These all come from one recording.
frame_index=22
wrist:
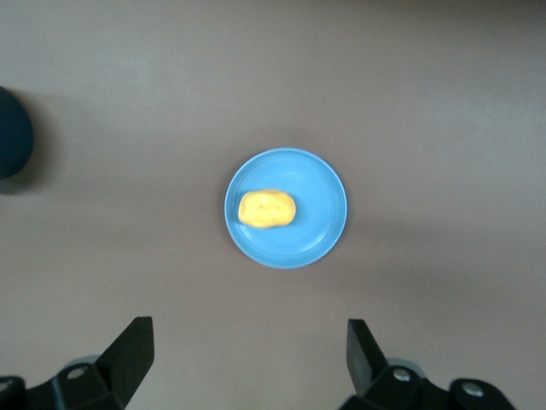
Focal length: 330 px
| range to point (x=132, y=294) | 0.600 m |
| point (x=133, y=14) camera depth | 0.511 m |
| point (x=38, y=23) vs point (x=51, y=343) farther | point (x=51, y=343) |
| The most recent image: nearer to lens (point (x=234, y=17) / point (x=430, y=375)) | point (x=234, y=17) |
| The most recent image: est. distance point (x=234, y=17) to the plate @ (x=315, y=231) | 0.364 m |
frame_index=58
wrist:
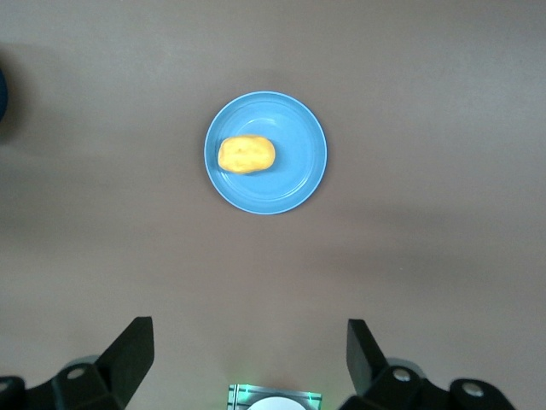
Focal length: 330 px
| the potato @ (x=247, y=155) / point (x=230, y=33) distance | 0.194 m |
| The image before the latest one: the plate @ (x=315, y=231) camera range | 0.562 m |
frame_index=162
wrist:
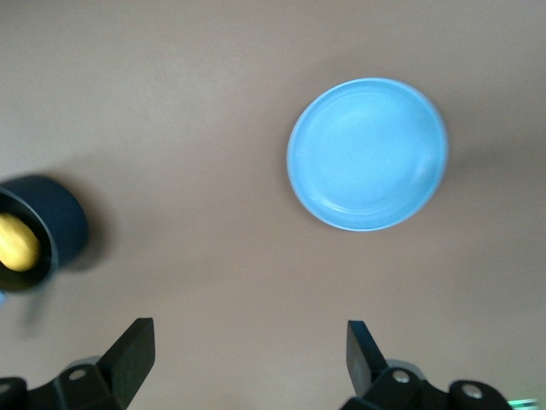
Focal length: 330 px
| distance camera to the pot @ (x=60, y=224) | 0.473 m |
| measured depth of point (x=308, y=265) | 0.513 m |
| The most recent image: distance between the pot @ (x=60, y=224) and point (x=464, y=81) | 0.579 m |
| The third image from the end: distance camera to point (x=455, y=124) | 0.527 m |
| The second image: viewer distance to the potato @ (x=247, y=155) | 0.506 m |
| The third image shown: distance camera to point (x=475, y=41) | 0.391 m |
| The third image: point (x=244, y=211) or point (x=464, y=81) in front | point (x=464, y=81) |
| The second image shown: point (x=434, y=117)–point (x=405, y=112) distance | 0.049 m |
